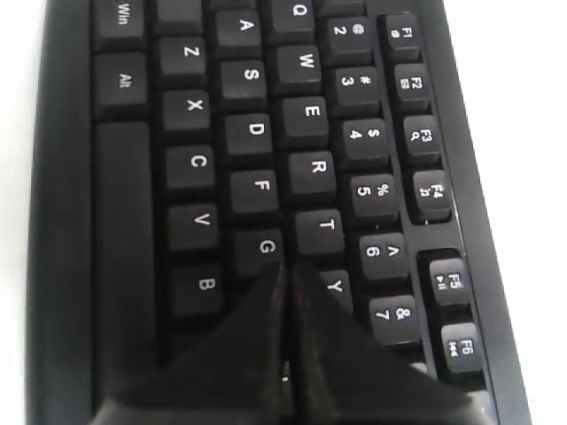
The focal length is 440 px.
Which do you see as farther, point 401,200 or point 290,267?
point 401,200

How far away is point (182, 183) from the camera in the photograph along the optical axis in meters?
0.133

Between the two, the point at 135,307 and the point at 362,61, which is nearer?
the point at 135,307

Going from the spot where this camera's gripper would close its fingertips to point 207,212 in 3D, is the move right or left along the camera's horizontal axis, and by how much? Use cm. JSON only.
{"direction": "left", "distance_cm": 2.4}

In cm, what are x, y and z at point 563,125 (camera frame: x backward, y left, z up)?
(-17.8, -11.3, 2.8)

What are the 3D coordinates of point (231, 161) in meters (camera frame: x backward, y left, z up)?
(-0.138, 0.016, 0.010)

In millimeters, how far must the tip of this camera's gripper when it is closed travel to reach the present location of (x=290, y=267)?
14

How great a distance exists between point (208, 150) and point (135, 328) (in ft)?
0.185

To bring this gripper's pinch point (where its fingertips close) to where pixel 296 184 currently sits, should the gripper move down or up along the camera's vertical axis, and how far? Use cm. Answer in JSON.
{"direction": "up", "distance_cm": 3.7}

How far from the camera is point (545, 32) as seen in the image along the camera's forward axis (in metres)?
0.187

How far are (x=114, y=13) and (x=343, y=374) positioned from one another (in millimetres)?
135

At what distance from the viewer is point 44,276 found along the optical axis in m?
0.129

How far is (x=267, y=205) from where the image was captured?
5.29 inches

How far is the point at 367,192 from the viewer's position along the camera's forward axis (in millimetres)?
138

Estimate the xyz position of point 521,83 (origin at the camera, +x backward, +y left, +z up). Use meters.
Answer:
(-0.179, -0.097, 0.045)

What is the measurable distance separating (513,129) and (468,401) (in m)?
0.146

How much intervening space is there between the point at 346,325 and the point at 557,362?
0.384 feet

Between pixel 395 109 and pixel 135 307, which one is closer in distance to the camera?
pixel 135 307

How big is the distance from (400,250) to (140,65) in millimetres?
101

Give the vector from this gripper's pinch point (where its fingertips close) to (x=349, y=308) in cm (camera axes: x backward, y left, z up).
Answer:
(-0.9, -1.8, 0.0)

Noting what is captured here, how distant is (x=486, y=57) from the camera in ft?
0.591

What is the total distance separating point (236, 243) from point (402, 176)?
58mm

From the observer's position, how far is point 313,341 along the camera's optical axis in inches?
2.99

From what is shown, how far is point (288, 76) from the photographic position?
14.5 centimetres

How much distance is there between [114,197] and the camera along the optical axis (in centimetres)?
13.2
